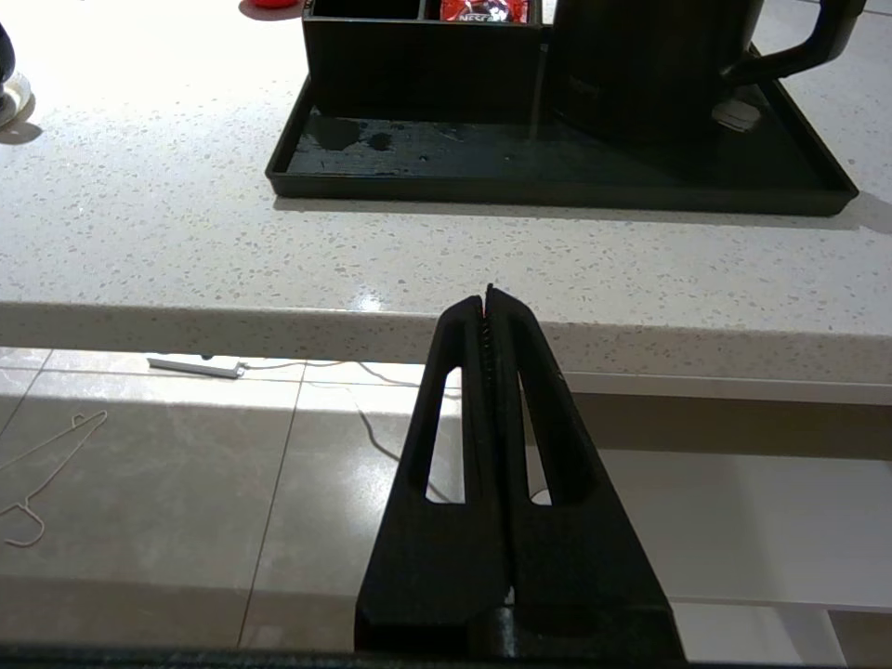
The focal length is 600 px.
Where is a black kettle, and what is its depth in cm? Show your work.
Pixel: (650, 59)
Endpoints: (547, 71), (800, 71)
Size in pixels = 800 - 547 = 253 px
True size: about 15.3 cm
Distance = focal length * true size / size in pixels = 600 * 15.3 / 253 = 36.3 cm
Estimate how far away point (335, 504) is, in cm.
120.1
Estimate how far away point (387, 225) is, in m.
0.345
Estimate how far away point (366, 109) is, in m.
0.415
